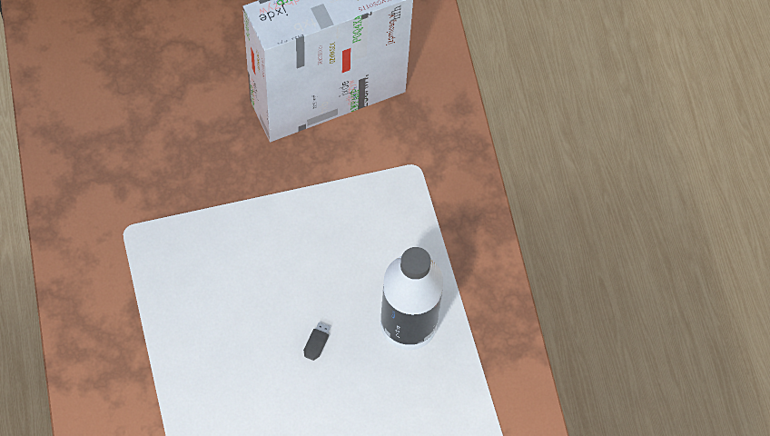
depth of the bottle at 411,300
(in metres) 1.7 m
How far away from the viewer does the box at 323,58 sit? (in metres) 1.8 m
Could you estimate how far the spot at 372,20 is from the camera? (in metres) 1.8 m
